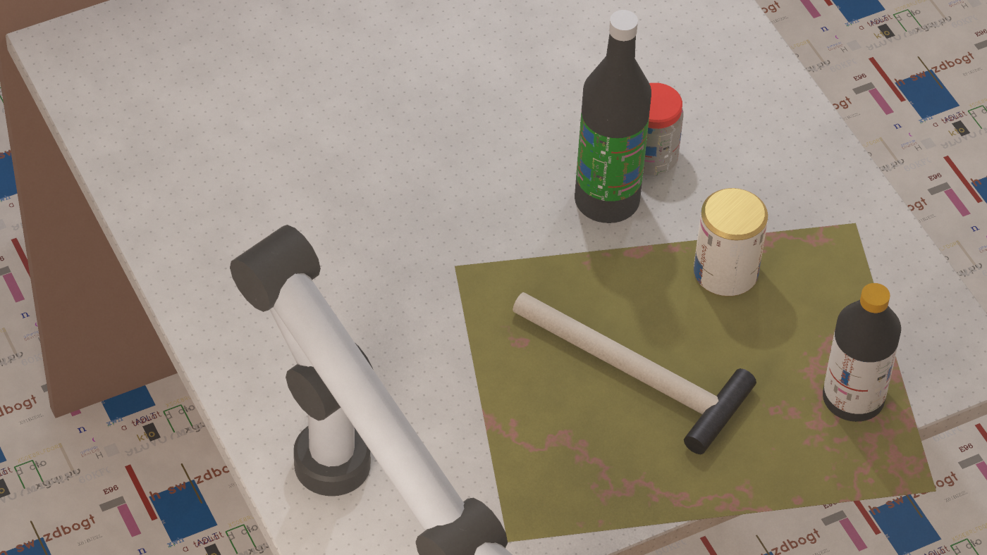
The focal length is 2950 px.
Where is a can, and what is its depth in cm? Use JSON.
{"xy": [730, 241], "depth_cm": 324.5}
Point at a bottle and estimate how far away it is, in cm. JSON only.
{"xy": [862, 356], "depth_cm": 313.2}
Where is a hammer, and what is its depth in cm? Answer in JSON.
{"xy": [647, 372], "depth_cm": 322.9}
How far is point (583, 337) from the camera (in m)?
3.256
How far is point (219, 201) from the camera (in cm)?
339.0
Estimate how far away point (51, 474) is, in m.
4.104
